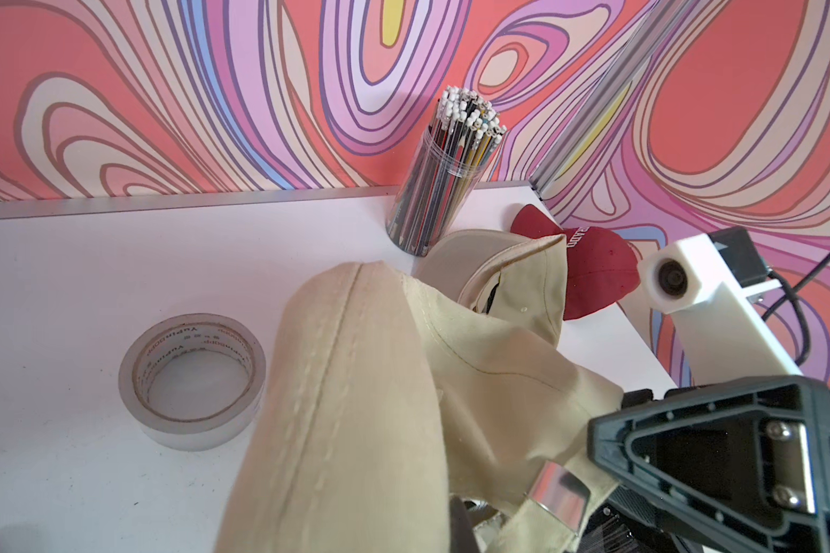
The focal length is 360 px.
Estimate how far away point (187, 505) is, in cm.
27.7
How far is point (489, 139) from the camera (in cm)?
38.4
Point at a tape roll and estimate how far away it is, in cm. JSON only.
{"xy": [191, 332], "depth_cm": 30.6}
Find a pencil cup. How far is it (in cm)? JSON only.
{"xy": [443, 174], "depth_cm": 41.7}
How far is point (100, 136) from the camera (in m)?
0.34
